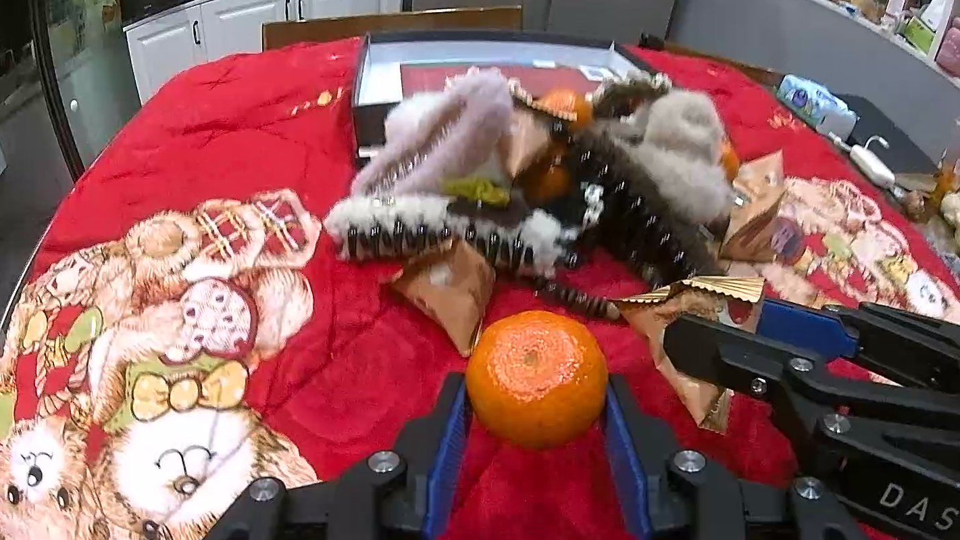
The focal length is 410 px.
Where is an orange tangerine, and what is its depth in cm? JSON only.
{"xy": [538, 387], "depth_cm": 9.8}
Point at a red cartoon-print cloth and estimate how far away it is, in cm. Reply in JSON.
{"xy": [196, 285], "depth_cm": 17.4}
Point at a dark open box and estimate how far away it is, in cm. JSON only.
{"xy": [491, 56], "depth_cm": 43.6}
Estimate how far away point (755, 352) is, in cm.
10.8
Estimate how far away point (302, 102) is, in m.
0.323
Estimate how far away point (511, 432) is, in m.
0.098
